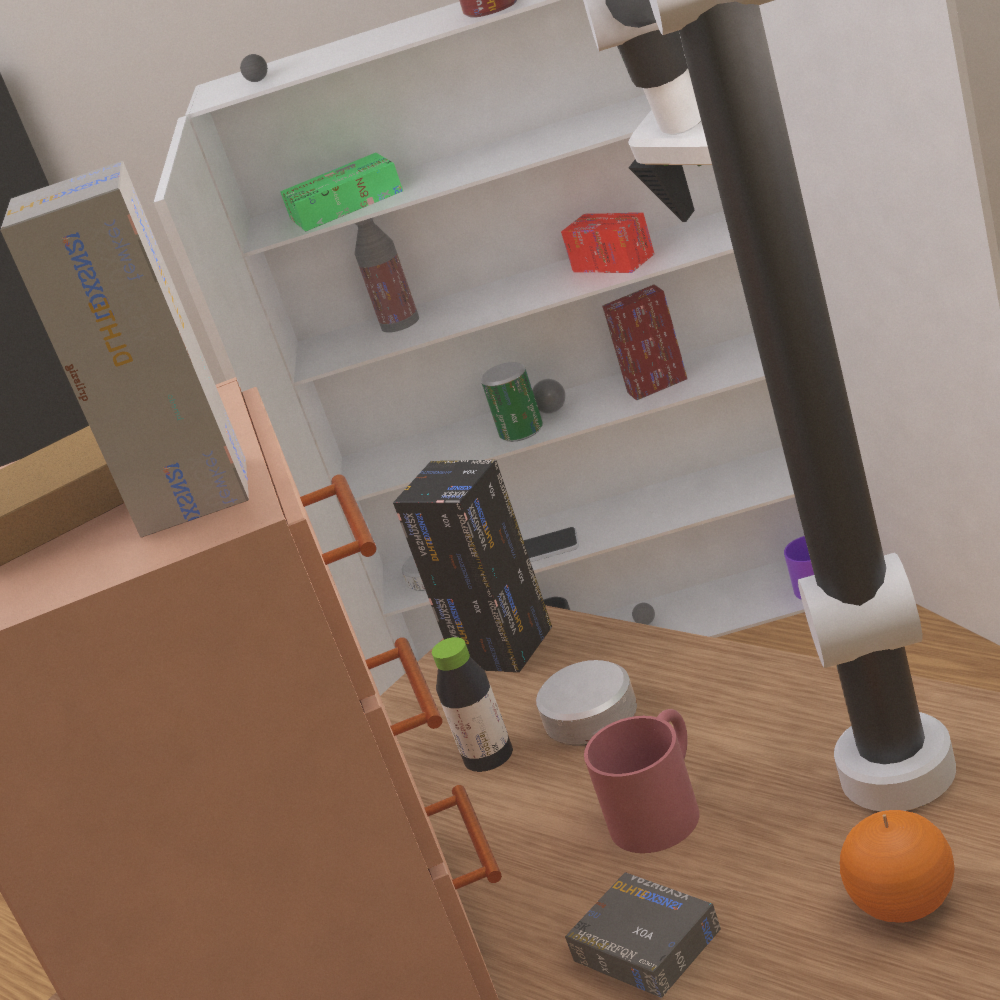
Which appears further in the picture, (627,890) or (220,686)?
(627,890)

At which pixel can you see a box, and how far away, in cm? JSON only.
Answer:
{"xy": [474, 561], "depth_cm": 158.9}

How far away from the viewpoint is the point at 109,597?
1.04 metres

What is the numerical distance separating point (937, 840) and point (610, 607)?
1.92m

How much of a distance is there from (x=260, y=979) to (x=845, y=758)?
0.48m

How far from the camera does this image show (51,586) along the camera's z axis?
41.81 inches

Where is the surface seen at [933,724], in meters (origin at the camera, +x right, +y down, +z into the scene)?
(0.335, 0.174, 1.347)

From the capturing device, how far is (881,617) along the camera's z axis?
1.25m

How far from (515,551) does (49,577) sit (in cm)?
63.4

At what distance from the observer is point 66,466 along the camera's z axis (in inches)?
44.93

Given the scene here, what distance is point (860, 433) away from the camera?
2.77 metres

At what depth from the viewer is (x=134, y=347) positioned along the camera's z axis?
1031 millimetres

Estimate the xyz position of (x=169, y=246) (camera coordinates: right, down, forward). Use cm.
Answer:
(-69.7, -53.4, 367.0)

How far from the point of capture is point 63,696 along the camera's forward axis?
105.6 centimetres

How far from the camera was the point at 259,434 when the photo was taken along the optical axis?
1.19 m

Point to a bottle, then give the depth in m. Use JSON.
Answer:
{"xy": [470, 707], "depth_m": 1.493}

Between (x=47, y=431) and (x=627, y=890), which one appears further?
(x=47, y=431)

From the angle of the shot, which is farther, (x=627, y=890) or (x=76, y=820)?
(x=627, y=890)

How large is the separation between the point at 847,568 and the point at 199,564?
471mm
